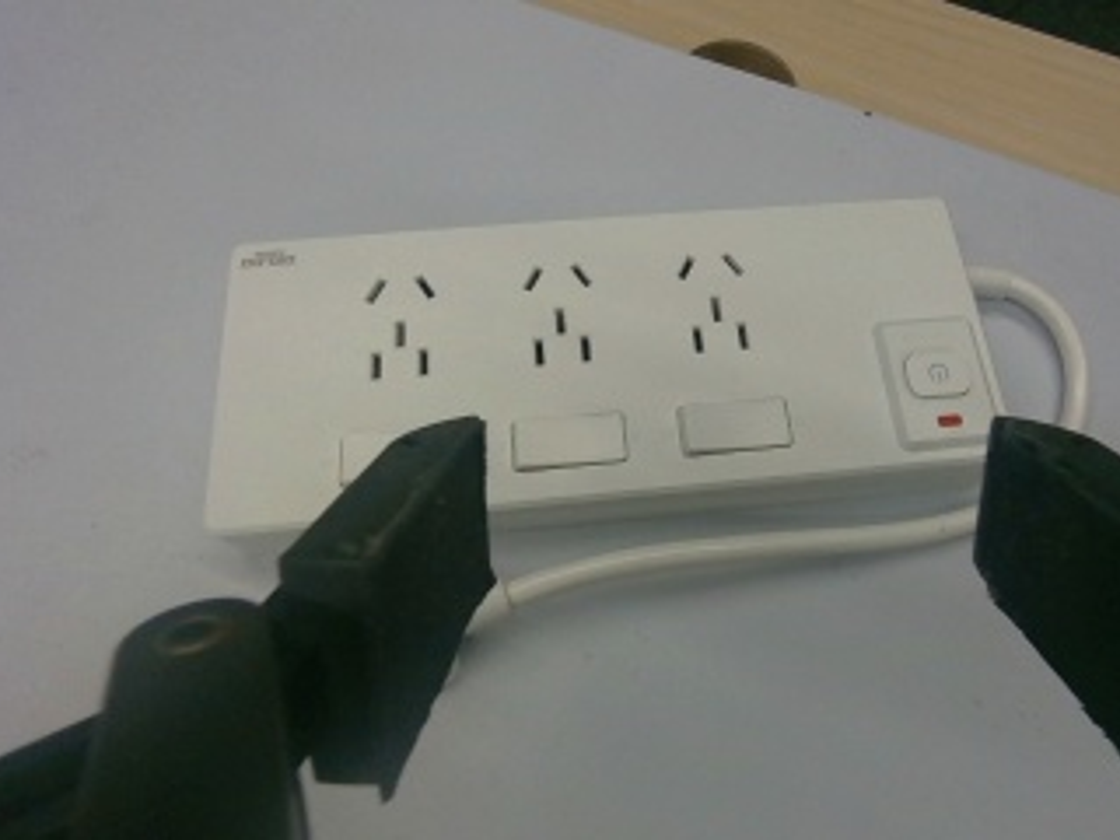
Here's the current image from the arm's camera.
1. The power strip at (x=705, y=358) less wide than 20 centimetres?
yes
